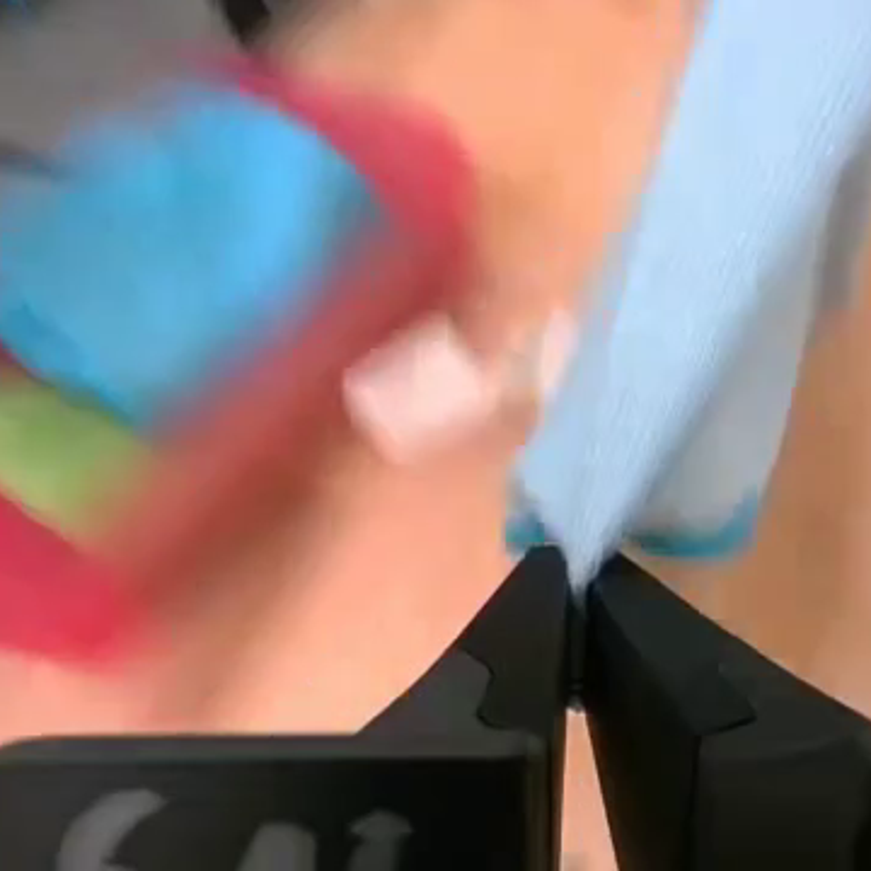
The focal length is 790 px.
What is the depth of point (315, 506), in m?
0.305
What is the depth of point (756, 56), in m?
0.101
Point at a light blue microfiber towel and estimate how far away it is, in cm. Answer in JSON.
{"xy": [143, 264], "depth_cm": 34.6}
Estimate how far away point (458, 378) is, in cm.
32.5
